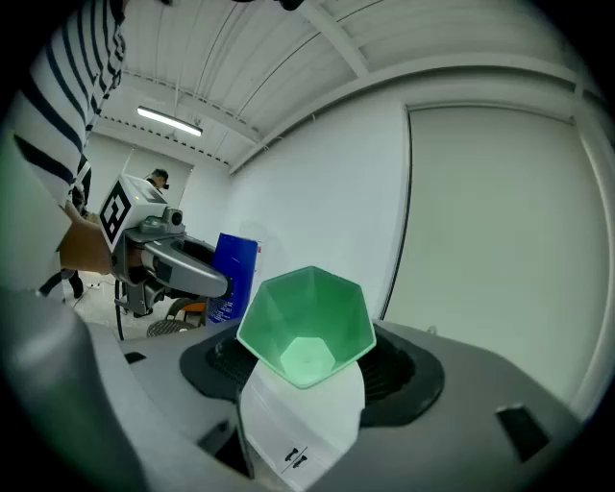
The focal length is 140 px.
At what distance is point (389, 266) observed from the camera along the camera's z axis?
0.679 m

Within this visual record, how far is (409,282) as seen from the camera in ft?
2.175

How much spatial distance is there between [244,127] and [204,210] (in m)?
2.383

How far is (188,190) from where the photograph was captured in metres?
2.927

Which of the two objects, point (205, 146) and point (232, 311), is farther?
point (205, 146)

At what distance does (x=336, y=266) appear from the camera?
32.91 inches

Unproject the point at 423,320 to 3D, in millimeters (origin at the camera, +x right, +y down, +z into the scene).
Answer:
(575, 373, 567)

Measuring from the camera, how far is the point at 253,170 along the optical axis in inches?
97.35

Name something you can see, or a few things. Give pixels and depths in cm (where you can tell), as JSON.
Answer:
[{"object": "blue box", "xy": [234, 280], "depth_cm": 14.2}, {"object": "green hexagonal cup", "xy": [306, 325]}]

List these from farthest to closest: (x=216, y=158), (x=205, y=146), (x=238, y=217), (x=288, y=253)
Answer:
1. (x=216, y=158)
2. (x=205, y=146)
3. (x=238, y=217)
4. (x=288, y=253)

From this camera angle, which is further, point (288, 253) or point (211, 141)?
point (211, 141)

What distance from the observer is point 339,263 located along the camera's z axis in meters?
0.826

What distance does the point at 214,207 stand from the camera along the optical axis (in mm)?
3414

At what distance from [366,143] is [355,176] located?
0.290m

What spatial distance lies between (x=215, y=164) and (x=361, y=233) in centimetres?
431.5

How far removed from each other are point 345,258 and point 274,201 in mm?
1109

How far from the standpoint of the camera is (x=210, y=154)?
2963 millimetres

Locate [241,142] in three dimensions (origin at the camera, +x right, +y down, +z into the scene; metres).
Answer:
(-1.308, -2.031, 2.354)
